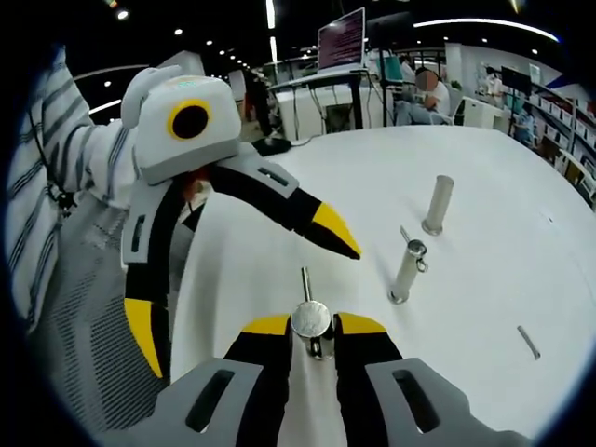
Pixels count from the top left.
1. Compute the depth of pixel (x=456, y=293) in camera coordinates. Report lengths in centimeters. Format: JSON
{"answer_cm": 13.2}
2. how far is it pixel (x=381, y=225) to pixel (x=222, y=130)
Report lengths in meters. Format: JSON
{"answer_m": 0.182}
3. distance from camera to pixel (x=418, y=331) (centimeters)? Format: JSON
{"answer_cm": 12.0}
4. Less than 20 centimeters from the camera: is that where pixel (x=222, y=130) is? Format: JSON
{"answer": true}
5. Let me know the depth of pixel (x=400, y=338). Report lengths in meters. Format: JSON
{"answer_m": 0.120}
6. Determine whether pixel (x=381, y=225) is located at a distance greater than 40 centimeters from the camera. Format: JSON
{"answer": false}
